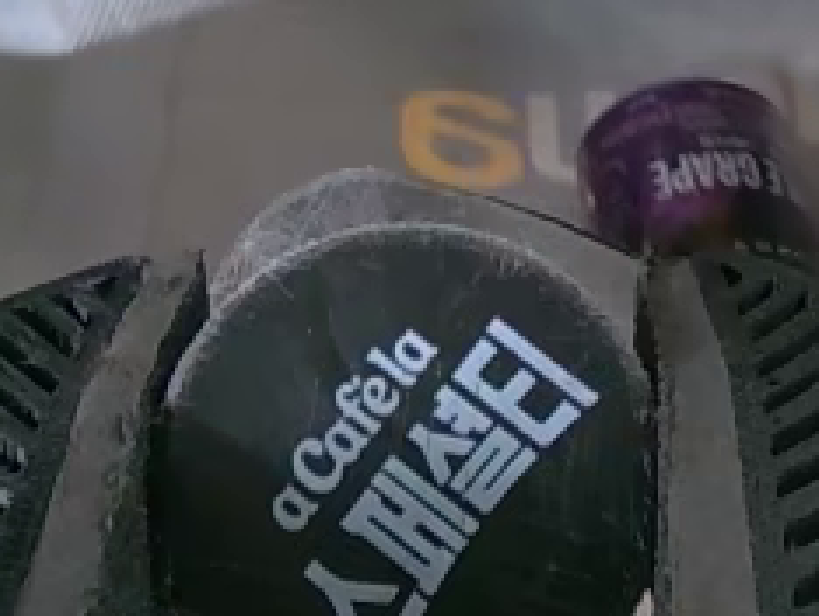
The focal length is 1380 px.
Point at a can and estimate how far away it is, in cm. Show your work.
Pixel: (694, 155)
Endpoints: (578, 169), (781, 163)
Size in the image = sqrt((781 - 578)^2 + (169 - 163)^2) = 203 px
Real size: about 5.0 cm
Distance from the camera = focal length * real size / size in the image = 1380 * 5.0 / 203 = 34.0 cm
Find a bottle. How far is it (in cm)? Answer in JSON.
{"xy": [404, 498], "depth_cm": 9.9}
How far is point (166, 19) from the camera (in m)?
0.206
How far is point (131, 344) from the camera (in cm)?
10.3
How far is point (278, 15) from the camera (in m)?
0.415
